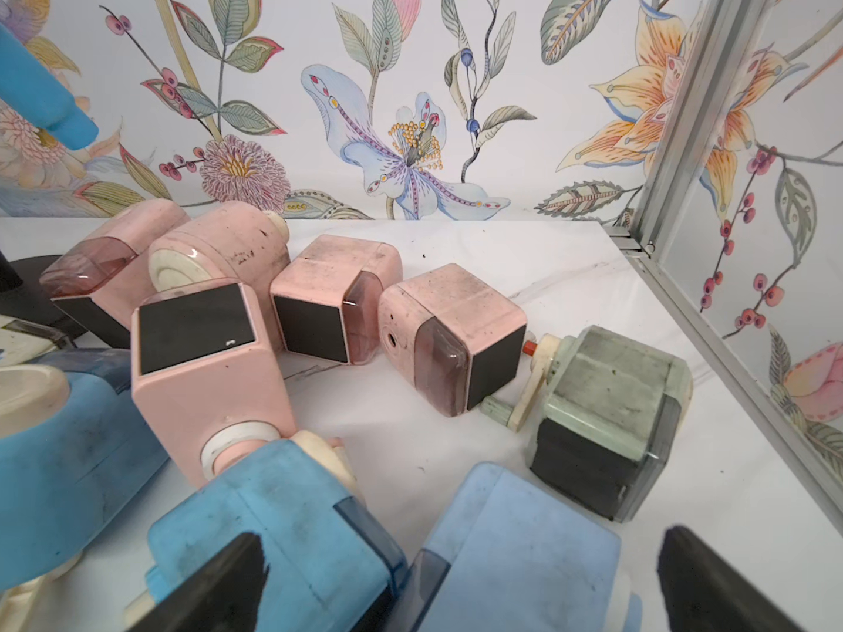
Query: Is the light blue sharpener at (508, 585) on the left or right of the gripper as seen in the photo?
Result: right
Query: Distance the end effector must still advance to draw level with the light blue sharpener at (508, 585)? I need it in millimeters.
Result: 19
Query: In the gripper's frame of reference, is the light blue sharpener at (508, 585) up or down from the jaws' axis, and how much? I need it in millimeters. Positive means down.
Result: 37
